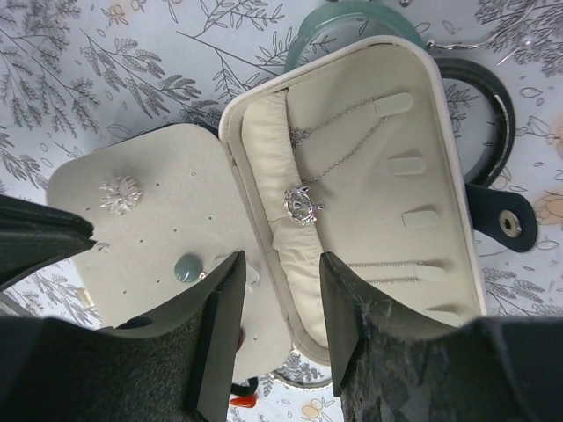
Question: To grab the sparkly flower at column 121, row 195, should the gripper move toward the right or left side of the image?
A: left
B: right
Answer: A

Question: Moving the sparkly flower at column 121, row 195 which way, right or left, would make it less off-centre in the picture?
A: left
B: right
Answer: B

Question: If objects were handed over in order from the top of the image to the bottom, which of the grey-blue bead at column 188, row 268 or the sparkly flower at column 121, row 195 would be handed over first?
A: the grey-blue bead
B: the sparkly flower
Answer: B

Question: Looking at this photo's reflection in a mirror, which side of the picture is the grey-blue bead at column 188, row 268 on, right or left?
A: right
B: left
Answer: A

